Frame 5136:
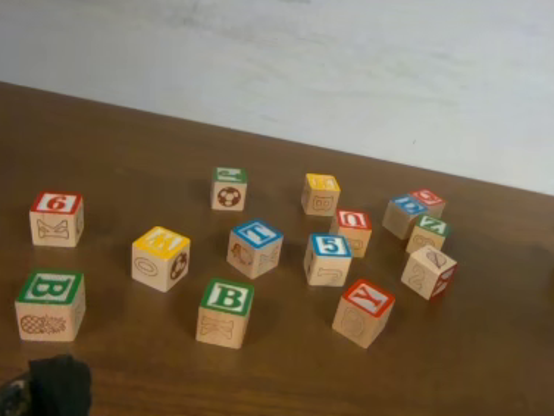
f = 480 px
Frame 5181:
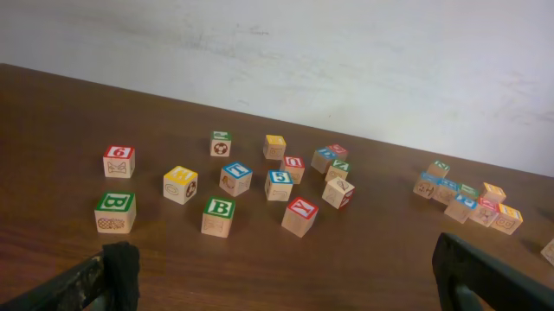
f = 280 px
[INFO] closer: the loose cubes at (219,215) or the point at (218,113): the loose cubes at (219,215)
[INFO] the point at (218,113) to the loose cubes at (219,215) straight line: 33.6 centimeters
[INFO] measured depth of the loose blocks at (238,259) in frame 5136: 38.0 centimeters
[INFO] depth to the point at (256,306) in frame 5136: 35.4 centimeters
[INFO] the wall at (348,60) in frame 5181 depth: 56.3 centimeters
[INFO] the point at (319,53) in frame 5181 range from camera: 55.9 centimeters
